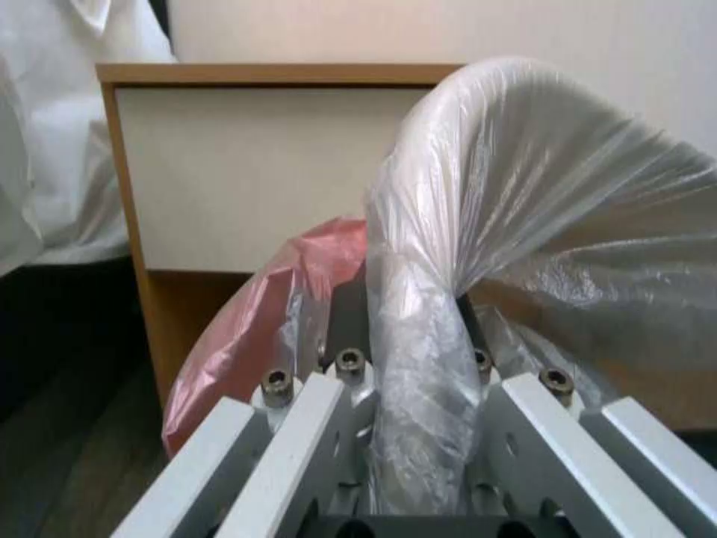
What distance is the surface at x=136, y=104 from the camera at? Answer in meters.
0.349 m
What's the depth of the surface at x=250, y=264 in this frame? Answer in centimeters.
39.1 cm
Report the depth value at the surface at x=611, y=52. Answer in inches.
23.5 in
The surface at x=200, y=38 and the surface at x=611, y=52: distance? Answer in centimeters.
69.6 cm
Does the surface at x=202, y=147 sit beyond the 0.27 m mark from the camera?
Yes
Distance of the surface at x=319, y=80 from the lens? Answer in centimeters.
32.0 cm
